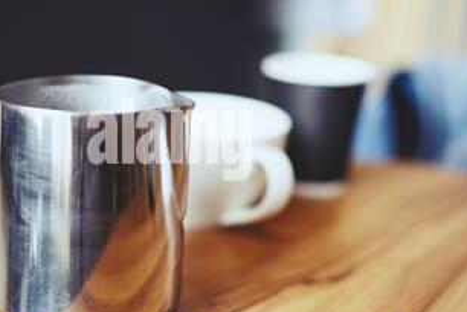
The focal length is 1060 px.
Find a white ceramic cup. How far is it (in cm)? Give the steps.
Position in the image: (237, 161)
Edges: (234, 225), (238, 97)
Span in pixels = √((238 - 234)² + (225 - 97)²) = 128 px
True span ≈ 6.9 cm
Depth = focal length · true span / span in pixels = 1060 · 6.9 / 128 = 57.1 cm
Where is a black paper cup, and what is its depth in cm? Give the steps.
Position in the image: (318, 113)
Edges: (312, 52), (325, 196)
Span in pixels = √((325 - 312)² + (196 - 52)²) = 145 px
True span ≈ 9.0 cm
Depth = focal length · true span / span in pixels = 1060 · 9.0 / 145 = 65.8 cm
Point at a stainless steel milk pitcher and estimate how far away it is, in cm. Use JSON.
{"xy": [75, 204], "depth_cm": 43.2}
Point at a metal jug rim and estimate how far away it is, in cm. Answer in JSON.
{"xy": [96, 81], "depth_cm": 50.1}
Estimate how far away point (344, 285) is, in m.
0.54
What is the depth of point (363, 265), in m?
0.57
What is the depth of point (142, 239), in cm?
44.9
